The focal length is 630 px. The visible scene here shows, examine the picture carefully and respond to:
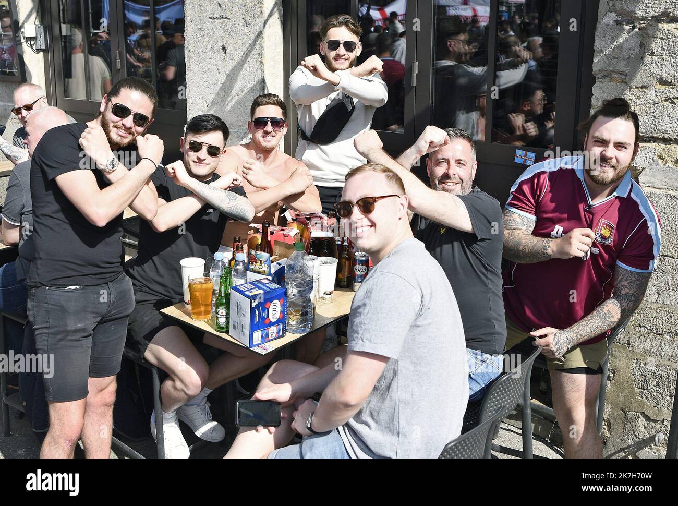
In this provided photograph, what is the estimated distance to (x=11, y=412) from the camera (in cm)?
413

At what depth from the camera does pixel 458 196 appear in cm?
316

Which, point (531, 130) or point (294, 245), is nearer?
point (294, 245)

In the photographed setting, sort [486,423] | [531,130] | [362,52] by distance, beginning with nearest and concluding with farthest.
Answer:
[486,423]
[531,130]
[362,52]

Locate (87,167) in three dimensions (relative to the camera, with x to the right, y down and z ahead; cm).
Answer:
(-114, -39, 287)

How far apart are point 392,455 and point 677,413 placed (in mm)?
1536

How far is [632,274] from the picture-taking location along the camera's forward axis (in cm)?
322

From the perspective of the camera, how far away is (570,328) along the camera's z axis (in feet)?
10.5

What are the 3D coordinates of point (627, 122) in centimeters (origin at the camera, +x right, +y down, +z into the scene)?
(147, -67, 323)

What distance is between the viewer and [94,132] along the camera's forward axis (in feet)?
9.43

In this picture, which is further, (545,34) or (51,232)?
(545,34)

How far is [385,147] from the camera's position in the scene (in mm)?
4938

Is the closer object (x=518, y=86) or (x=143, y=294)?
(x=143, y=294)

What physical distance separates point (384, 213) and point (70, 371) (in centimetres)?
168

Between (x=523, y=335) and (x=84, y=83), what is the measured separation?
19.3 ft

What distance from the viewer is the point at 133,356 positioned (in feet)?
11.2

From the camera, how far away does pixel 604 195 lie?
3.31 meters

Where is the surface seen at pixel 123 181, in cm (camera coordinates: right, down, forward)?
(-100, -33, 293)

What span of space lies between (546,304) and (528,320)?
14 centimetres

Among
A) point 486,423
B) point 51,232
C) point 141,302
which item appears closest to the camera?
point 486,423

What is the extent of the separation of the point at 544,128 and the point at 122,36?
15.0 feet

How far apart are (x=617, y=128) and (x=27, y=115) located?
398cm

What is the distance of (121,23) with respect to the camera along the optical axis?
6520mm
